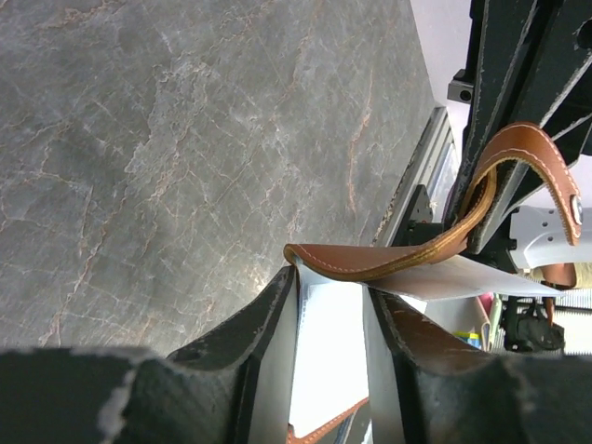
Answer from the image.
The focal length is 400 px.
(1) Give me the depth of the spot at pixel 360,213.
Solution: About 0.457 metres.
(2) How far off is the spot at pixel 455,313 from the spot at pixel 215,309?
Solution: About 0.600 metres.
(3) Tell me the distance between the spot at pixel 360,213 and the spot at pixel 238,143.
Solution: About 0.197 metres.
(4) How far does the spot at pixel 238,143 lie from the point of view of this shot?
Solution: About 0.305 metres.
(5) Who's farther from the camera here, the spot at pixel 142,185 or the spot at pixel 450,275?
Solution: The spot at pixel 142,185.
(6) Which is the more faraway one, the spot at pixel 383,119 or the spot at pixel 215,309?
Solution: The spot at pixel 383,119.
